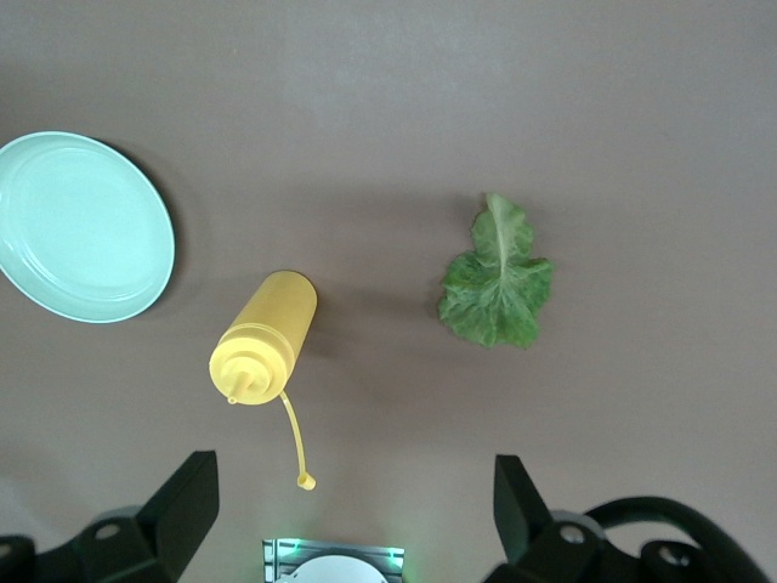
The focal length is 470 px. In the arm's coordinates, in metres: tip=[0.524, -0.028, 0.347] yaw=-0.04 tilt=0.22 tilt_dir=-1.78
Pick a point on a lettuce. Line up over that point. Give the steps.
Lettuce: pixel (498, 286)
Spot straight below the gripper: (389, 240)
Offset right in the image ≈ 0.113 m
Offset up in the image ≈ -0.045 m
Image right, in the arm's axes = (cos(yaw), sin(yaw)) = (cos(-0.04), sin(-0.04)) = (0.999, -0.040)
Image up, in the arm's axes = (-sin(yaw), cos(yaw)) = (0.040, 0.999)
Move = offset right × image right + offset up × image up = 0.113 × (0.999, -0.040) + (-0.045) × (0.040, 0.999) = (0.111, -0.049) m
New position = tip + move = (0.524, -0.028) + (0.111, -0.049) = (0.635, -0.077) m
Length of the move = √(0.111² + (-0.049)²) = 0.121 m
Lined up before moving (within 0.02 m)? 0.121 ≥ 0.02, so no
